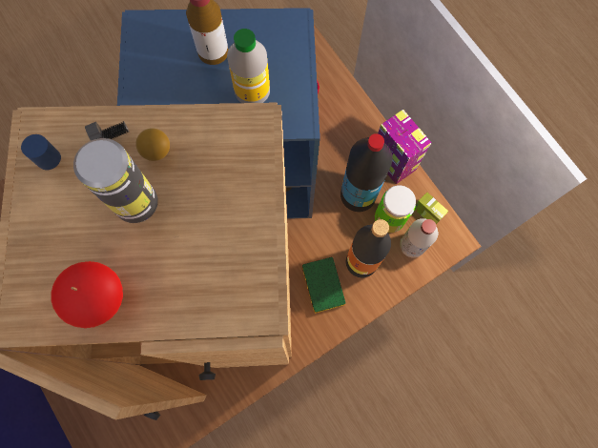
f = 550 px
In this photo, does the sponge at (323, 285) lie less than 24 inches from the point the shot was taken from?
no
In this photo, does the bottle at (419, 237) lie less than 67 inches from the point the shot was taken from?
yes
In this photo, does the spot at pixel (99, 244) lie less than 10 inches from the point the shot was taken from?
no
